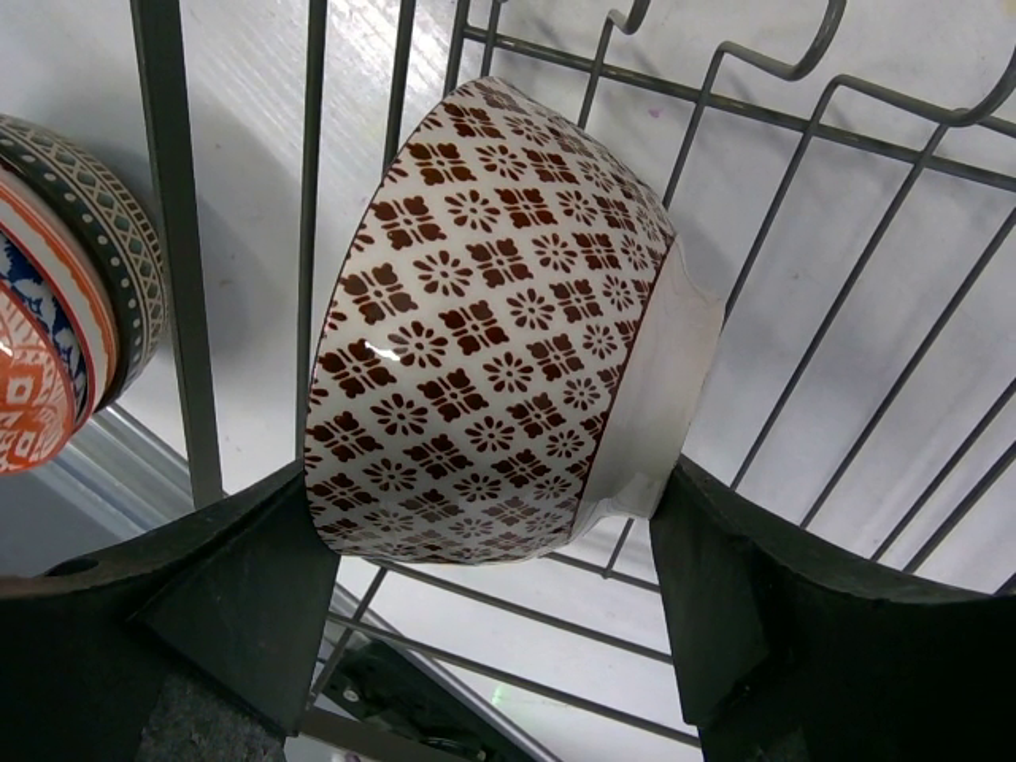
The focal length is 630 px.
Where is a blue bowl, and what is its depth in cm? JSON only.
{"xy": [19, 273], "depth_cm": 17.1}
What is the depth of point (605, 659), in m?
0.340
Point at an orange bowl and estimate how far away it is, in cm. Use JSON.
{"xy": [37, 396], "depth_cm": 18.3}
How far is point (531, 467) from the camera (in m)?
0.108
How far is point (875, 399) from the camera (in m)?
0.226
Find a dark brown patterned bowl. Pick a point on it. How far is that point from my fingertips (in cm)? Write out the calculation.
Where the fingertips would meet: pixel (498, 455), depth ≈ 14.9 cm
Dark brown patterned bowl: pixel (516, 345), depth ≈ 10.1 cm
Forward = object depth - fingertip depth = 10.1 - 14.9 = -4.8 cm
Right of the fingertips ≈ 0.5 cm
Down from the fingertips ≈ -2.4 cm
Total distance = √(forward² + right² + down²) = √((-4.8)² + 0.5² + (-2.4)²) = 5.4 cm
